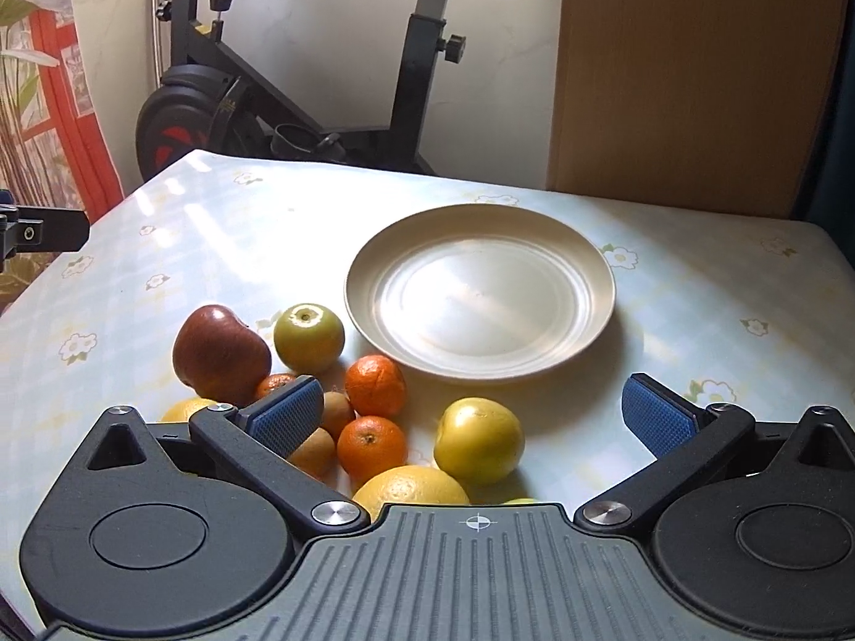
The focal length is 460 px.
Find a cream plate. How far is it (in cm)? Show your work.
Position in the image: (480, 294)
Endpoints: (345, 282), (614, 302)
Apparent size = √((614 − 345)² + (302 − 282)²) = 270 px
Actual size ≈ 19.4 cm
Distance from the camera = focal length × actual size ÷ apparent size = 460 × 19.4 ÷ 270 = 33.1 cm
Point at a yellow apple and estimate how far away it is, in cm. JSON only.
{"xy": [478, 439], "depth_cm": 21.6}
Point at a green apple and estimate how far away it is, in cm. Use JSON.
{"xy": [308, 337], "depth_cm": 27.2}
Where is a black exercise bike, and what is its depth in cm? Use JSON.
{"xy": [257, 84], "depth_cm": 84.9}
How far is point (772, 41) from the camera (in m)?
0.362
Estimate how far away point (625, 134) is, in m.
0.470
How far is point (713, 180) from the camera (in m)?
0.474
